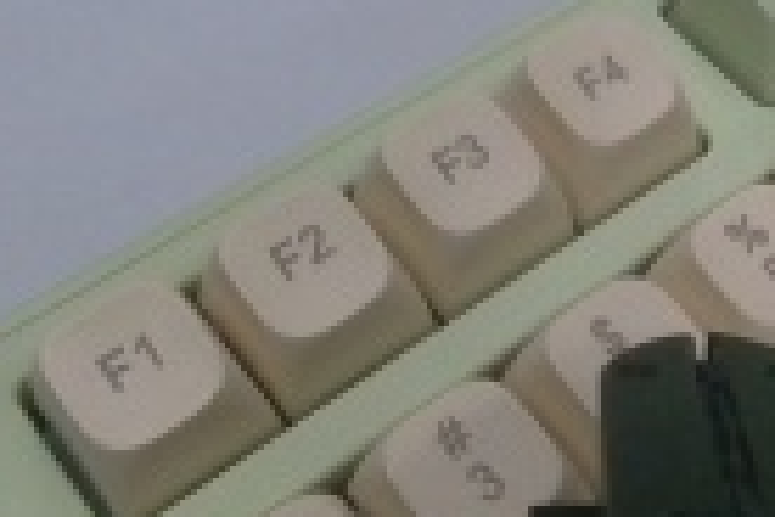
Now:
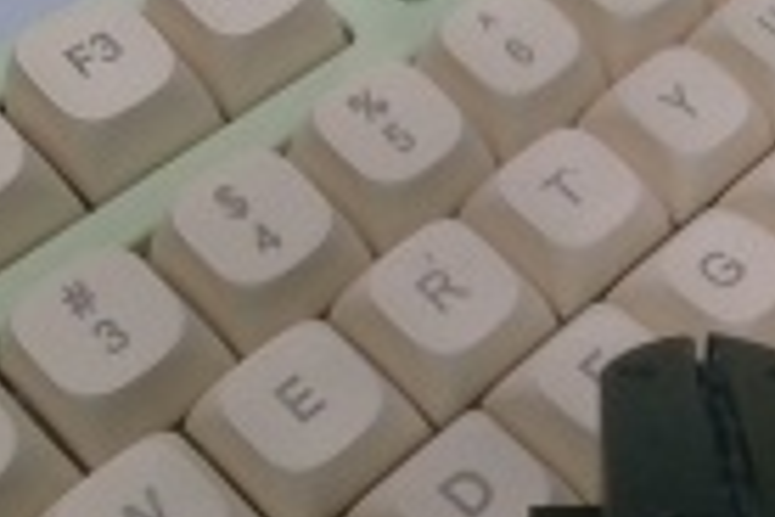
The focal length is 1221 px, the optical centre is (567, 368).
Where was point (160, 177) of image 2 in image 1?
[514, 290]
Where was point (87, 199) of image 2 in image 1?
[438, 311]
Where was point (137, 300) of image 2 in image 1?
[512, 442]
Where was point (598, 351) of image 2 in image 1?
out of view
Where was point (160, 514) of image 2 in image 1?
out of view
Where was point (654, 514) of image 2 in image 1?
on the gripper
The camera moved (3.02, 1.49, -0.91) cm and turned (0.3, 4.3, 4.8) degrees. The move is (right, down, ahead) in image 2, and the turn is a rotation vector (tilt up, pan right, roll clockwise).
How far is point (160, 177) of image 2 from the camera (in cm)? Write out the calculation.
Same point in image 1: (514, 290)
Lens distortion: small
Corrected for the turn = (514, 290) rotated by (-0.3, -4.3, -4.8) degrees = (416, 305)
Shift in x = 416 − 160 = 256 px
Pixels from centre = 416 − 567 = -151 px
Depth = (focal length × move right − pixels from centre × move ahead) ÷ shift = (1221 × 3.02 − (-151) × (-0.91)) ÷ 256 = (3687.42 − 137.41) ÷ 256 = 3550.01 ÷ 256 = 13.9 cm
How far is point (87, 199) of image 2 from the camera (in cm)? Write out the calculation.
Same point in image 1: (438, 311)
Lens distortion: small
Corrected for the turn = (438, 311) rotated by (-0.3, -4.3, -4.8) degrees = (340, 332)
Shift in x = 340 − 87 = 253 px
Pixels from centre = 340 − 567 = -227 px
Depth = (focal length × move right − pixels from centre × move ahead) ÷ shift = (1221 × 3.02 − (-227) × (-0.91)) ÷ 253 = (3687.42 − 206.57) ÷ 253 = 3480.85 ÷ 253 = 13.8 cm
